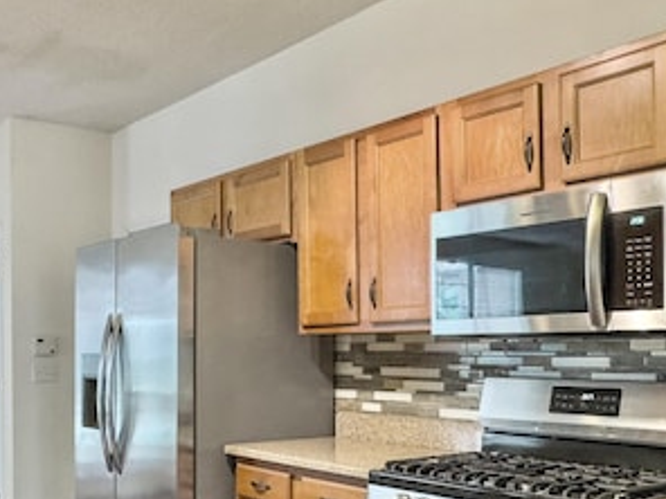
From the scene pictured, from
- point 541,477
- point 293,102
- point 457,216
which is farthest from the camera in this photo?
point 293,102

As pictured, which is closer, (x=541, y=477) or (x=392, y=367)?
(x=541, y=477)

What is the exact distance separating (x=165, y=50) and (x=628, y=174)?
232 centimetres

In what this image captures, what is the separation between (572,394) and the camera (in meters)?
2.64

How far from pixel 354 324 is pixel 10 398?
8.45 feet

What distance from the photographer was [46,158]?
486cm

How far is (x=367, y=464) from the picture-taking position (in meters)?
2.65

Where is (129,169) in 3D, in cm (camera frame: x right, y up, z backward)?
(-130, 50, -502)

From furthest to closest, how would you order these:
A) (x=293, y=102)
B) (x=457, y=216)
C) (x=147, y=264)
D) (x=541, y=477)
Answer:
(x=293, y=102), (x=147, y=264), (x=457, y=216), (x=541, y=477)

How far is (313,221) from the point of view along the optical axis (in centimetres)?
326

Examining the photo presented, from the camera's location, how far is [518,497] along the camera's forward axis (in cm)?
210

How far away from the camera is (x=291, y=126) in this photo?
12.8 feet

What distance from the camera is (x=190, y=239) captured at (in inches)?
122

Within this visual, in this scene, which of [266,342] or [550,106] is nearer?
[550,106]

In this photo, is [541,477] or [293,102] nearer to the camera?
[541,477]

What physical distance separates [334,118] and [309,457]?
158 cm

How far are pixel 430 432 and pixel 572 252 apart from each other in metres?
1.04

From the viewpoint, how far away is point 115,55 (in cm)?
390

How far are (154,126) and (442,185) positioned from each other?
2521 mm

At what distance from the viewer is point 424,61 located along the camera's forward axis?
10.9ft

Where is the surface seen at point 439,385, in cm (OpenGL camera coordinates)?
(40, -53, -313)

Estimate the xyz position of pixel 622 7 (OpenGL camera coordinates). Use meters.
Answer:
(0.87, 0.73, -2.76)

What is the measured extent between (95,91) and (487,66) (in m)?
2.24
